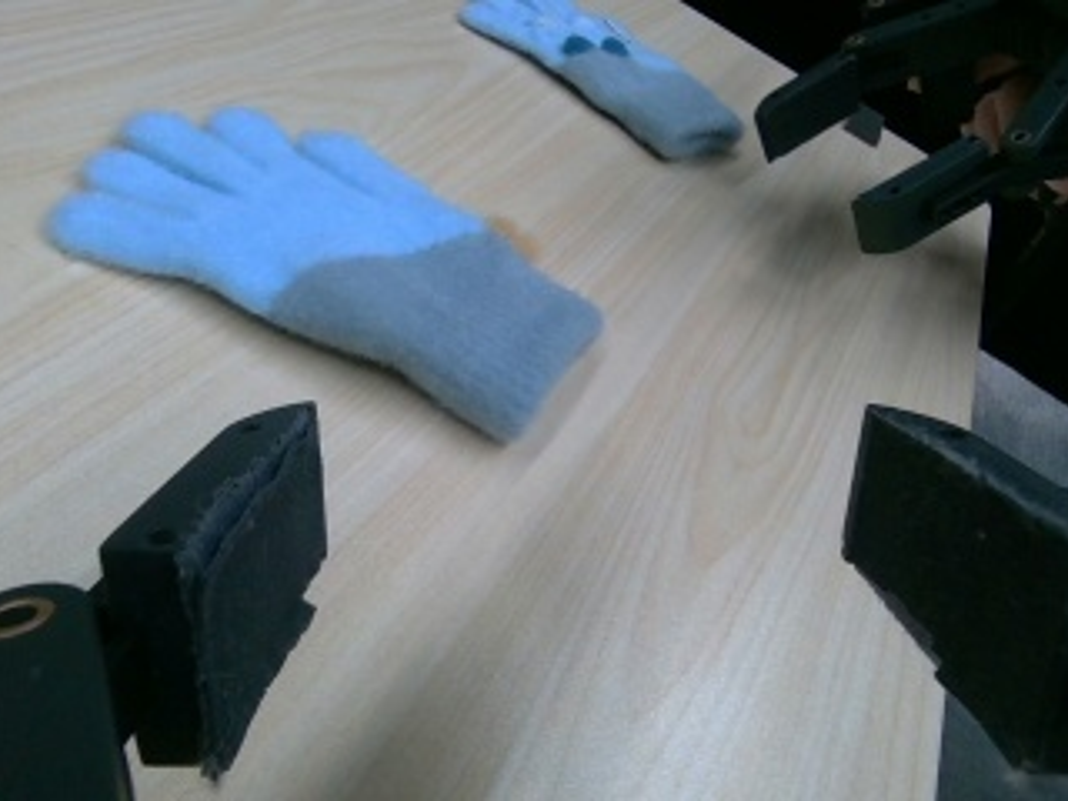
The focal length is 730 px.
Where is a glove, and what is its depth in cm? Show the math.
Location: (261, 215)
Edges: (108, 150), (579, 356)
Size in pixels = √((579 - 108)² + (356 - 150)²) = 514 px
True size ≈ 13.3 cm
Depth = focal length × true size / size in pixels = 730 × 13.3 / 514 = 18.9 cm
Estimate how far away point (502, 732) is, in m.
0.136
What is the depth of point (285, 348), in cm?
17.4
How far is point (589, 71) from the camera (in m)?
0.303
